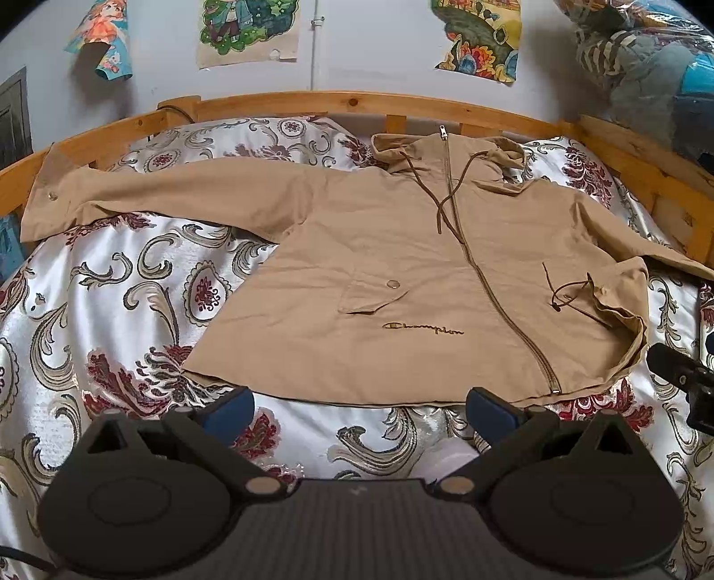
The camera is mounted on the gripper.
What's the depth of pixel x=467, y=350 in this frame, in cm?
Approximately 28.5 cm.

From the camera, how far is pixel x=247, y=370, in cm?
24.8 cm from the camera.

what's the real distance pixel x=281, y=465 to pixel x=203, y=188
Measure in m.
Around 0.384 m.

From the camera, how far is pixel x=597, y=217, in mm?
Roughly 481 mm from the viewpoint.

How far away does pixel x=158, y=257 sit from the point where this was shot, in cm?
Estimated at 30.1 cm.

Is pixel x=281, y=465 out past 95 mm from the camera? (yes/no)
yes

